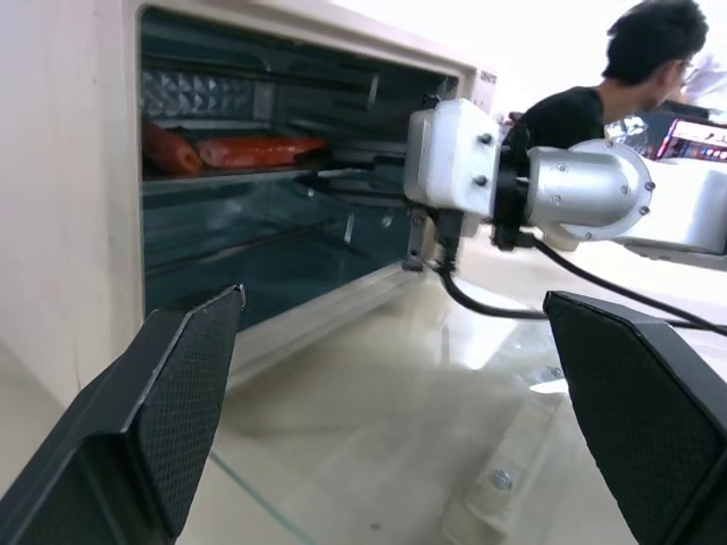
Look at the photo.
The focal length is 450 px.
The surface at 449,363 and the surface at 177,486: which is further from the camera?

The surface at 449,363

The surface at 224,302 and the surface at 452,176: which is further from the camera?

The surface at 452,176

The surface at 178,385 and the surface at 661,166: which is further from the camera?

The surface at 661,166

Camera distance of the surface at 61,122?

0.147 m

Distance, the surface at 178,385 to the surface at 177,486?

0.015 m

Could you tell me how far apart the surface at 452,176 and the surface at 224,302 really are?

0.154 m

Determine the distance from the surface at 449,363 to the surface at 61,122.

0.258 m

